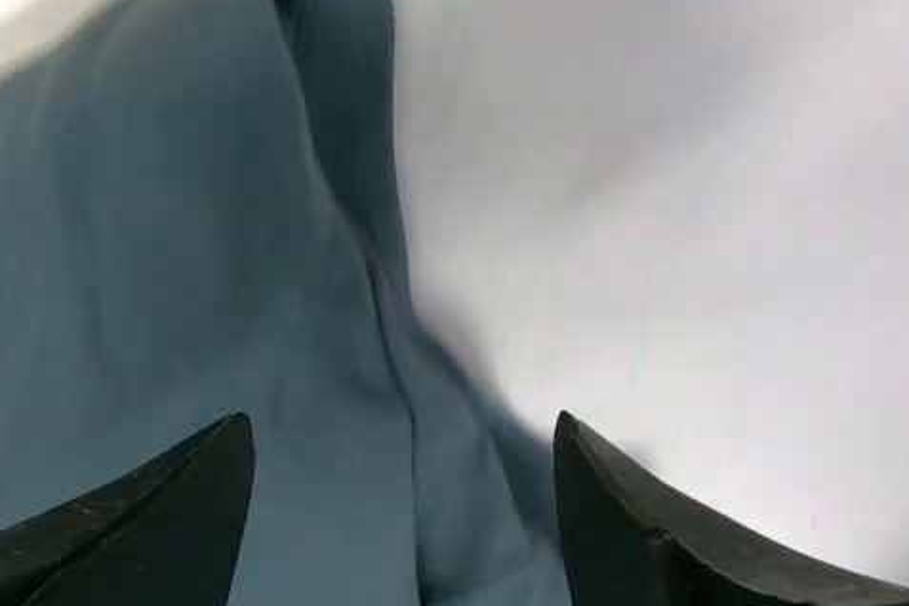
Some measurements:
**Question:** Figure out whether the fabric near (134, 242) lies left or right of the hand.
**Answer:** Left

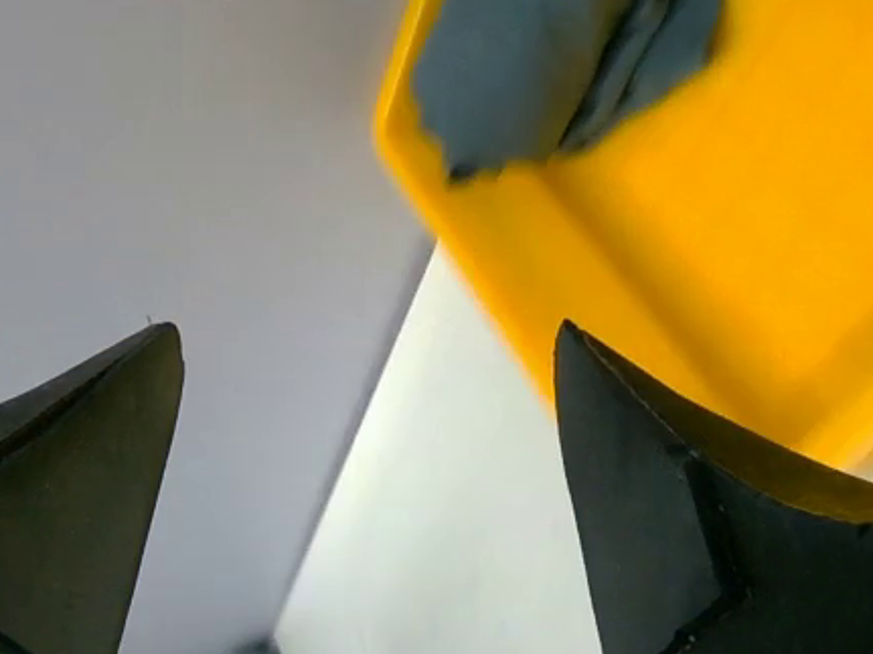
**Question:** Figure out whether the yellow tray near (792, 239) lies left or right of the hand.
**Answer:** Right

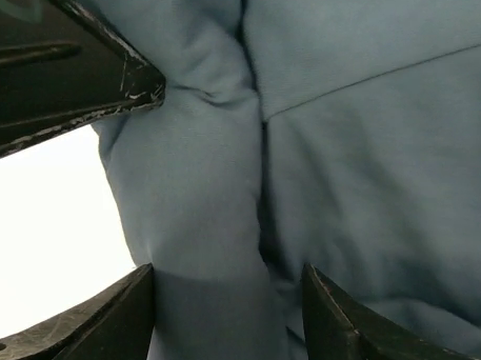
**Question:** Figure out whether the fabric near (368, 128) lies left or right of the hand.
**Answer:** Right

